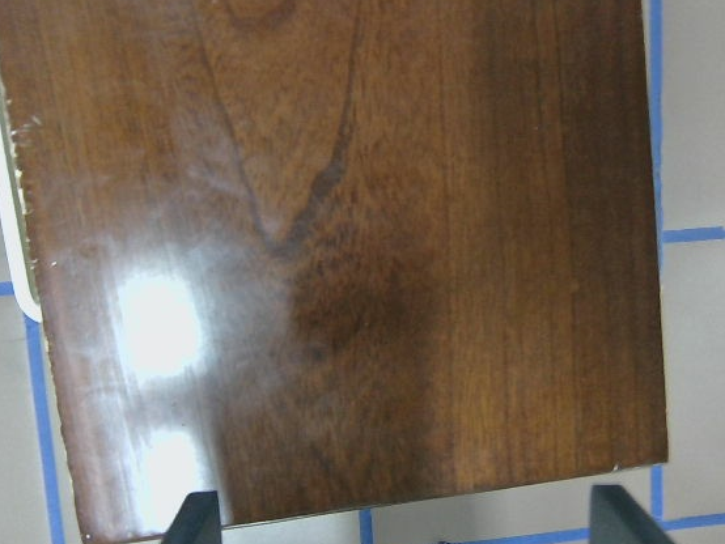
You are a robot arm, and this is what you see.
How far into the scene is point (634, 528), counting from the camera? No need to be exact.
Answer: Approx. 12 centimeters
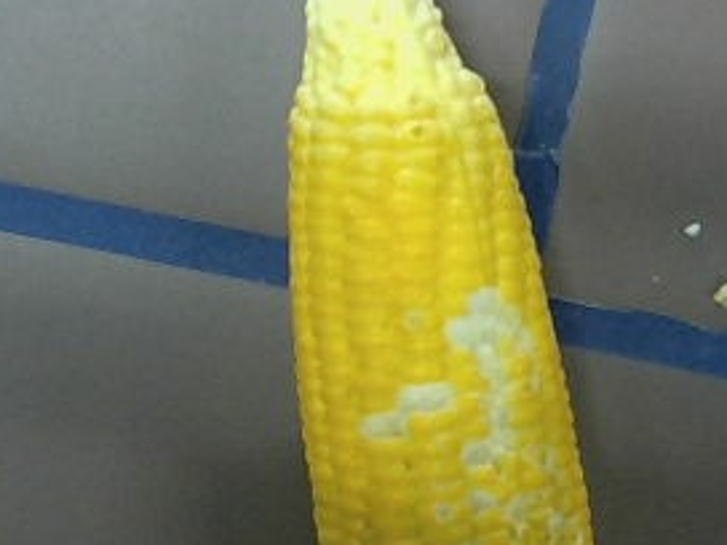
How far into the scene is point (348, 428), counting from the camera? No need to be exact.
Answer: Approx. 21 centimeters
